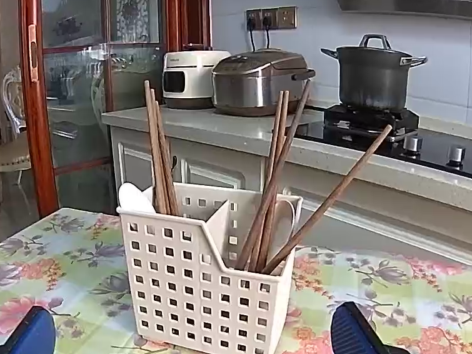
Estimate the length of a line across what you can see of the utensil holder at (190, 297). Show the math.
Physical size ≈ 16.2 cm
Edge pixels: (193, 349), (211, 186)
Size in pixels = √((211 − 193)² + (349 − 186)²) = 164 px
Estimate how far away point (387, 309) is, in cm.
41.3
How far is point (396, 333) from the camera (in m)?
0.370
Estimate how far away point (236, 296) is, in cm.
31.9
